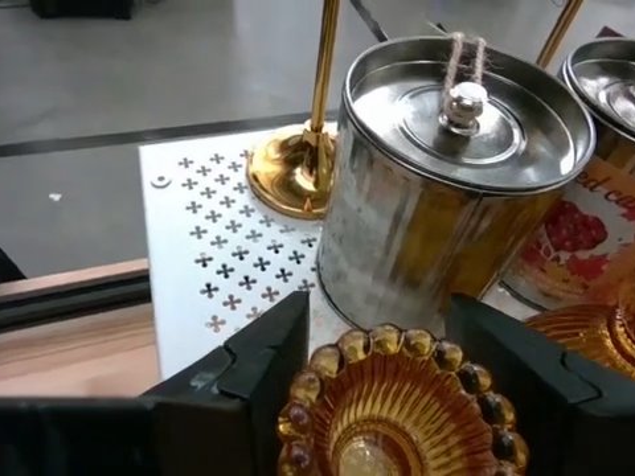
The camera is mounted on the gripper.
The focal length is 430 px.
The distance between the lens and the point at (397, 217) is 12 cm.
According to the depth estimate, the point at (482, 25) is 250 cm from the camera.
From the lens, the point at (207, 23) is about 234 cm away.
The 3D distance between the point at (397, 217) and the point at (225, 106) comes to 192 cm.
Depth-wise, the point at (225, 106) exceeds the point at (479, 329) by 182 cm.
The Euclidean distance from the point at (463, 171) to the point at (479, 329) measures 5 cm.
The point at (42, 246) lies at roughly 138 cm from the camera.
